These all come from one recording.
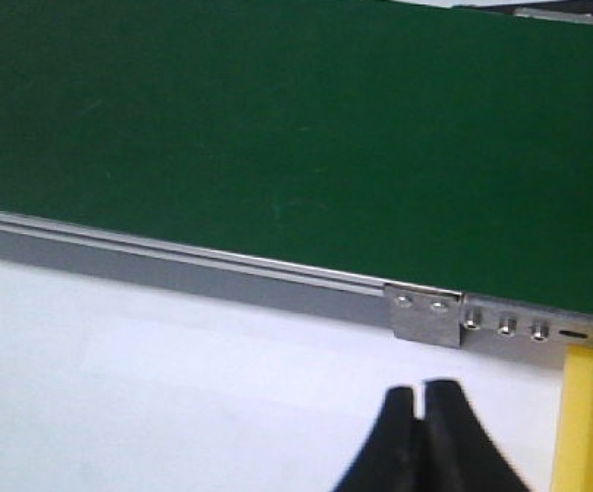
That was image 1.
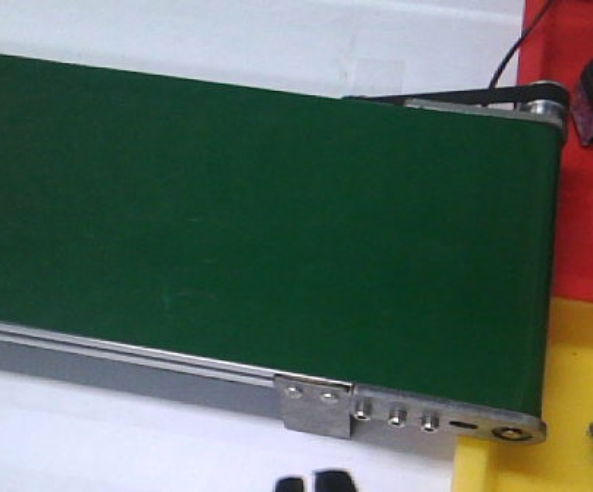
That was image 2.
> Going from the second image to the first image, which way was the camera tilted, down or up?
down
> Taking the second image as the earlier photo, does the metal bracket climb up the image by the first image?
yes
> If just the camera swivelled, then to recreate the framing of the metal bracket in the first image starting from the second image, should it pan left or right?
left
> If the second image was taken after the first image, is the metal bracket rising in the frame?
no
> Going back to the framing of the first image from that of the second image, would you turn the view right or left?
left
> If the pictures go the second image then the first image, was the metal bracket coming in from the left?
yes
